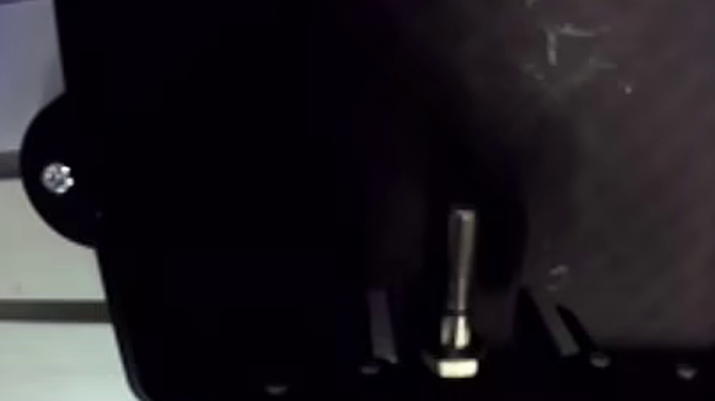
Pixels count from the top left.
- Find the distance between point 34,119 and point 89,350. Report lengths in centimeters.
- 8.1 cm
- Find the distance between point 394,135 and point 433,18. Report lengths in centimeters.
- 3.0 cm
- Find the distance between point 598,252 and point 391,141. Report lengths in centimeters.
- 6.6 cm
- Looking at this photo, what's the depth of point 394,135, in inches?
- 6.5 in
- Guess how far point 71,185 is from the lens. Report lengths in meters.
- 0.167 m
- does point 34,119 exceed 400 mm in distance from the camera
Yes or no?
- No
